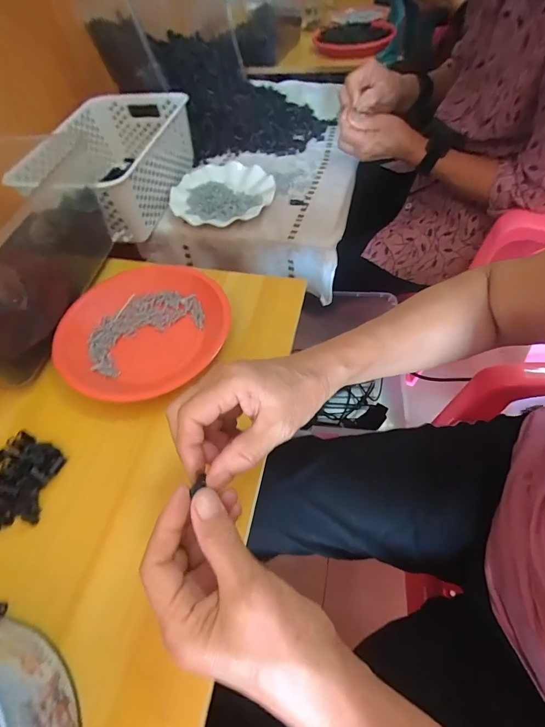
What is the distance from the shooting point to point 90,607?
268mm

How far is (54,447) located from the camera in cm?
34.3

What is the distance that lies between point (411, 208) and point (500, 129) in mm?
191

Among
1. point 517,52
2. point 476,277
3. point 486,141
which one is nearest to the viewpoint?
point 476,277

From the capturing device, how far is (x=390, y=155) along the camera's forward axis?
593mm

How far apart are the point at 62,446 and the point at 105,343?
0.412 feet

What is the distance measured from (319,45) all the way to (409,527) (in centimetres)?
132.8

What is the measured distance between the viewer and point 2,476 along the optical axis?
322mm

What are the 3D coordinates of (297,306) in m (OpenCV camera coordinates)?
(0.037, -0.083, 0.501)

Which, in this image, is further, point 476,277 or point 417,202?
point 417,202

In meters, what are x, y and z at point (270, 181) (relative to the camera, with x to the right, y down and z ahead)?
(-0.004, -0.328, 0.625)

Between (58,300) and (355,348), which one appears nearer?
(355,348)

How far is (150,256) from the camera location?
64.9cm

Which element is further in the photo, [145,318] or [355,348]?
[145,318]

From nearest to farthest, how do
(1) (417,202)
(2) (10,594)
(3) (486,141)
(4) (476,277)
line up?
(2) (10,594) < (4) (476,277) < (3) (486,141) < (1) (417,202)

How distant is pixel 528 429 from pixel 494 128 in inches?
17.65

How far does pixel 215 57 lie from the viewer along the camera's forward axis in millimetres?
808

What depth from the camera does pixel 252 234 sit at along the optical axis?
22.30 inches

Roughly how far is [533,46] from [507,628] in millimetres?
662

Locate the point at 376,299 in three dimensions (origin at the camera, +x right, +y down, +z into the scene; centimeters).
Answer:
(20.5, -12.7, 68.5)

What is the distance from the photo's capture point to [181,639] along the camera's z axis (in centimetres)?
18.2

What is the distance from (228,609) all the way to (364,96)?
28.68 inches

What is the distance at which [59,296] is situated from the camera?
0.42m
